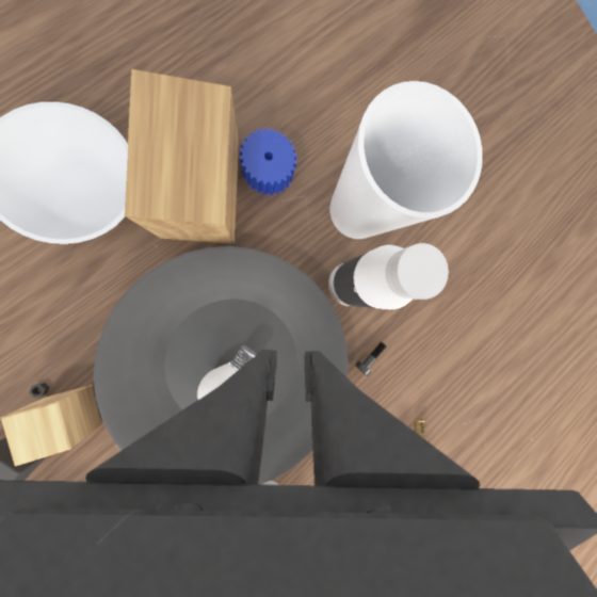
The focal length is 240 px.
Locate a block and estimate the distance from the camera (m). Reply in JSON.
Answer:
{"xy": [181, 158], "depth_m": 0.158}

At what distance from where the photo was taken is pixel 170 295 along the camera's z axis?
19.7cm

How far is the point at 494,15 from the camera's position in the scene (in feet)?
0.860

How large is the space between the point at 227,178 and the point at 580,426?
0.459 m

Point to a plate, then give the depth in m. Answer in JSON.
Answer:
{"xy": [206, 333], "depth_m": 0.210}

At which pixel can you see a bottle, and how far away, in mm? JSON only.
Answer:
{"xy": [389, 276], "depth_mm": 134}

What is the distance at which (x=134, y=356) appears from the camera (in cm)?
19.3

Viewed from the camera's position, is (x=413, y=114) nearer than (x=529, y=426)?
Yes

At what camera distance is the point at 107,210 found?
198mm

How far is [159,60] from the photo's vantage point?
0.684 feet

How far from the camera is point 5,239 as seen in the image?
0.624ft

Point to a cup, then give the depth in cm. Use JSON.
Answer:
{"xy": [407, 161], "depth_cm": 19.1}

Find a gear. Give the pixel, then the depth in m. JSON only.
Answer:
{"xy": [263, 168], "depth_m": 0.200}

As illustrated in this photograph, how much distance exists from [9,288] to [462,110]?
0.351 m

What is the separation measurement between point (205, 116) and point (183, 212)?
2.63 inches

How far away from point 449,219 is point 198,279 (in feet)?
0.850

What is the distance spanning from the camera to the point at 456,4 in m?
0.255

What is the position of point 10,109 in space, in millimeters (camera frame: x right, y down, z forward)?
(-232, -152, 191)

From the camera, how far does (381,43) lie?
0.241 meters

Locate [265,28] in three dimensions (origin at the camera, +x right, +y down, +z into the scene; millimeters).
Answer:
(-31, -254, 223)

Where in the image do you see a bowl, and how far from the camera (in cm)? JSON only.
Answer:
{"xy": [61, 173], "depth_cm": 19.3}

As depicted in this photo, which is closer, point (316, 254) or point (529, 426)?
point (316, 254)

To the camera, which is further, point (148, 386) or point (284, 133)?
point (284, 133)
